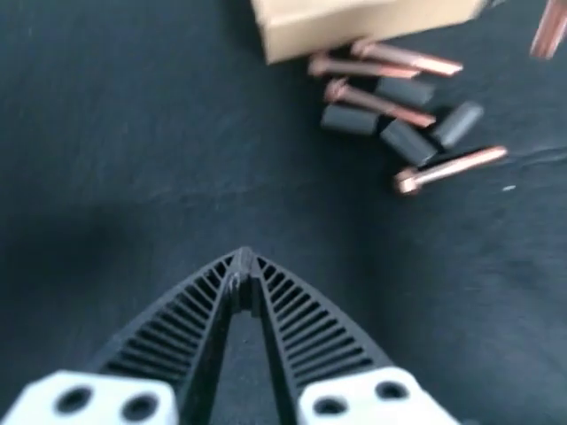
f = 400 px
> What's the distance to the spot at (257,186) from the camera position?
26.7 centimetres
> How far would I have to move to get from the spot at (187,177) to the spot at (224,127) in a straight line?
4.3 centimetres
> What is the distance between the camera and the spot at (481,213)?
25.6 centimetres
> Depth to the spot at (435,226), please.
25.5 centimetres
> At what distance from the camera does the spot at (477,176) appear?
26.3 centimetres
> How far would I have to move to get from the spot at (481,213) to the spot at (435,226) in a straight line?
3.1 centimetres
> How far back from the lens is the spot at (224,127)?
27.8 centimetres
